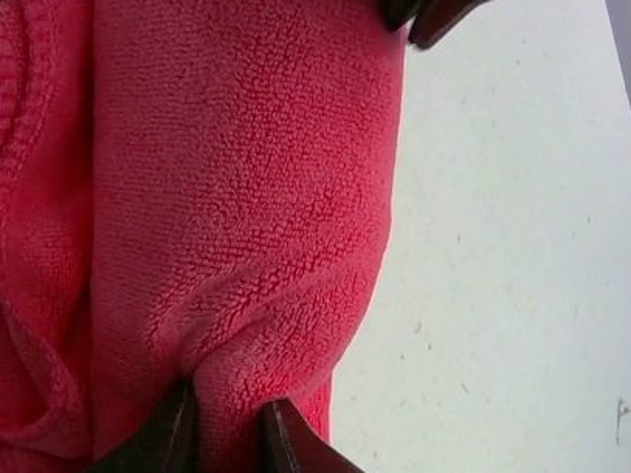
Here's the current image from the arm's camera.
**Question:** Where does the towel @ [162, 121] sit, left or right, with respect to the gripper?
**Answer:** left

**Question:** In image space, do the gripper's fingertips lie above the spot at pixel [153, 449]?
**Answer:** yes

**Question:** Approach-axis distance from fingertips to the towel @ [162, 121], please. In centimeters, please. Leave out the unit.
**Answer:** 3.6

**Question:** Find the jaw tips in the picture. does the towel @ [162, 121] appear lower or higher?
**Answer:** higher

